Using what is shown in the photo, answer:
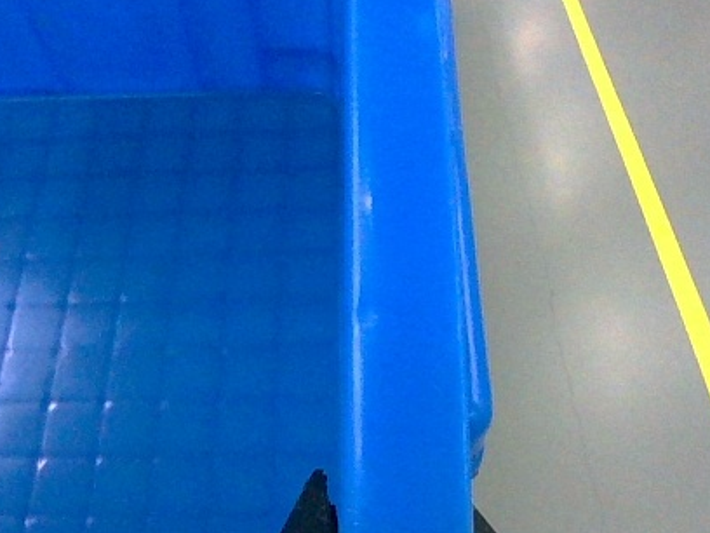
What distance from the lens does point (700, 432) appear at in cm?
126.3

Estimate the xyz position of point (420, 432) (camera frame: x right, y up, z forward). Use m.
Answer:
(0.008, -0.020, 0.084)

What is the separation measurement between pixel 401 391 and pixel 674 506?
1.26m

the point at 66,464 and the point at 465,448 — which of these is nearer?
the point at 465,448

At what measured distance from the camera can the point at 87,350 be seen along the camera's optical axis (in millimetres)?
257

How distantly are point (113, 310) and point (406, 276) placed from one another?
0.656ft

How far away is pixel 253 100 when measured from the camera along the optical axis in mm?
317

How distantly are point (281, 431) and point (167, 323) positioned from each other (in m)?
0.06

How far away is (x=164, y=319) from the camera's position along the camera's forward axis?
264mm

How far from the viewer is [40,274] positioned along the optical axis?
0.903 feet

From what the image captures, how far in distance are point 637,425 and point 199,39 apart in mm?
1183

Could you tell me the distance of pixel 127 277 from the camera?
27.3 cm

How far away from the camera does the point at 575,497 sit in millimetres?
1138

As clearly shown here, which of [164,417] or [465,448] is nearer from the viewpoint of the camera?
[465,448]

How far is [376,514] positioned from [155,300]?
0.21m

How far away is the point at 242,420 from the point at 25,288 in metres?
0.10

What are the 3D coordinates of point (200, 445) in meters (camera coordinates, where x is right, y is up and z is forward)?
(-0.055, -0.063, 0.241)

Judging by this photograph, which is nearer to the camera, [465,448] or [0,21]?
[465,448]

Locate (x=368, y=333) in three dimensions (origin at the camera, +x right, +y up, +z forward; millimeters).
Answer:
(2, -9, 89)

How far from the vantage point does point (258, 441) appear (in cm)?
24.6

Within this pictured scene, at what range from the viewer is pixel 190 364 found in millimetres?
255
